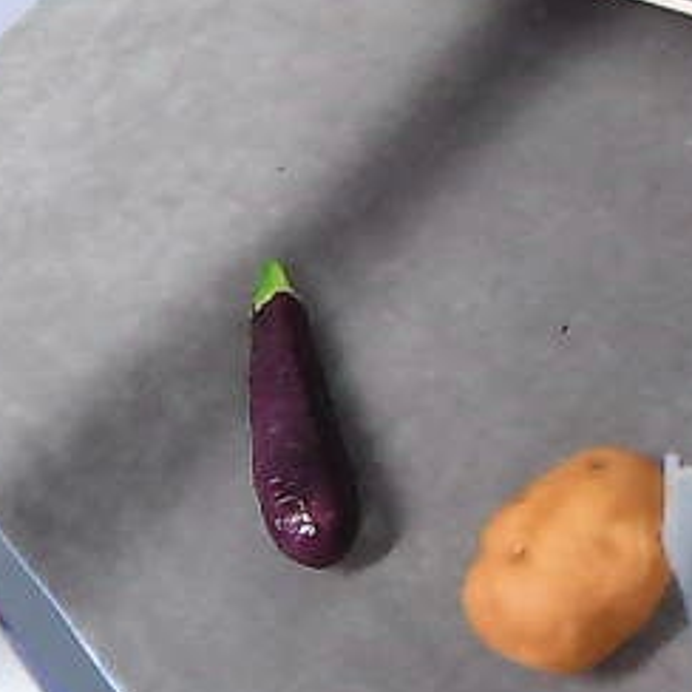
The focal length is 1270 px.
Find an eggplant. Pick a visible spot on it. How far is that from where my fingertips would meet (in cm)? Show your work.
Where the fingertips would meet: pixel (251, 499), depth ≈ 13.4 cm
Eggplant: pixel (296, 418), depth ≈ 58.0 cm
Ahead = object depth - fingertip depth = 58.0 - 13.4 = 44.6 cm
Right of the fingertips ≈ 2.0 cm
Down from the fingertips ≈ 4.9 cm
Distance = √(ahead² + right² + down²) = √(44.6² + 2.0² + 4.9²) = 44.9 cm
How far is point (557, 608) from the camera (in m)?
0.453
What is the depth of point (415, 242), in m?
0.653
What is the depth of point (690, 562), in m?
0.113
